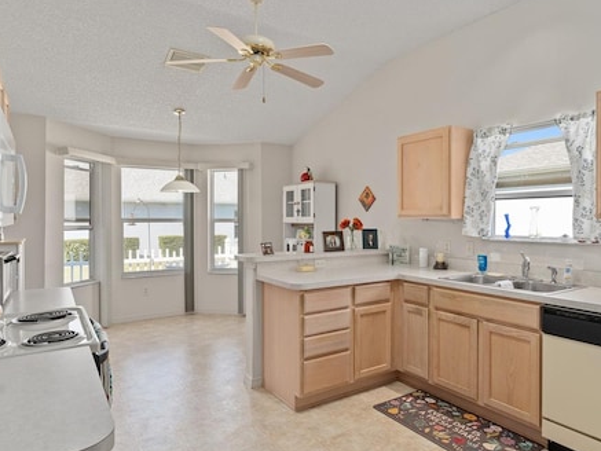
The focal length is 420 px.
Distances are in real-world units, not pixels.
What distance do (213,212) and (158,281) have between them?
126cm

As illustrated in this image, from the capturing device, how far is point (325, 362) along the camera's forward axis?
324cm

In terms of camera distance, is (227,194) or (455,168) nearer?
(455,168)

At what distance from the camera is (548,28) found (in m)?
3.12

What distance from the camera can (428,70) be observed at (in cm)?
410

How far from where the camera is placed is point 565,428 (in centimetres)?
239

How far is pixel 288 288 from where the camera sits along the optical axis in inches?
125

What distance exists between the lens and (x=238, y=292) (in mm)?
6389

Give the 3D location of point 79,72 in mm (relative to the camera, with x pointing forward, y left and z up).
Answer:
(4113, 2073, 1447)

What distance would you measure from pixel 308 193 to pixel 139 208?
8.17 ft

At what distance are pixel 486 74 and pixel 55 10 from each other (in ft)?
11.5

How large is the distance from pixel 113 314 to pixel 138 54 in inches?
140

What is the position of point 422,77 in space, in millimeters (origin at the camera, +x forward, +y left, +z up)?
(4159, -1244, 1495)

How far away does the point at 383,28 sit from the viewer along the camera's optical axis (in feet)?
12.5

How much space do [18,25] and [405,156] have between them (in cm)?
337

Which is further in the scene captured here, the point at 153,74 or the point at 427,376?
the point at 153,74

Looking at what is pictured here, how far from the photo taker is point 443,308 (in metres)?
3.19

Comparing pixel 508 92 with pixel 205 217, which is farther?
pixel 205 217

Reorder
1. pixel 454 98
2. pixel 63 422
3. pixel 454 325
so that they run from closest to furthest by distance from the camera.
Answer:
pixel 63 422 → pixel 454 325 → pixel 454 98

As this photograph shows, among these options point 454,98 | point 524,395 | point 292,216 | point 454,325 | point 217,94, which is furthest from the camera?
point 292,216

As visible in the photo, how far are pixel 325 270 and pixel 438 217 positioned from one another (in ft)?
3.71

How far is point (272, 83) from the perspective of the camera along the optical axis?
4810mm

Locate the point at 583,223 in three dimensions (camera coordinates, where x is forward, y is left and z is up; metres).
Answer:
(2.88, -2.04, 0.01)
